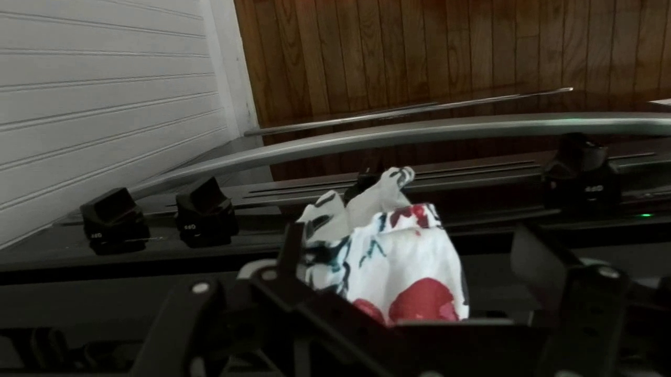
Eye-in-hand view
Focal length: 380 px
The distance separating the cloth seen at (403, 257) and the point at (202, 156) is roughly 0.765 m.
Measured point to point, the point at (465, 47) and the point at (133, 48) are 0.802 m apart.
The z-distance from the camera to the cloth seen at (403, 257) is 0.197 m.
The range from the camera to the point at (465, 47) is 1.040 m.
In this photo, of the point at (133, 48) and the point at (457, 261), the one closer to the camera is the point at (457, 261).
Comparing how far the point at (202, 156) and the point at (220, 288) are from the camera, the nearer is the point at (220, 288).
Seen from the camera, the point at (439, 232) lies at a depth of 0.208 m.
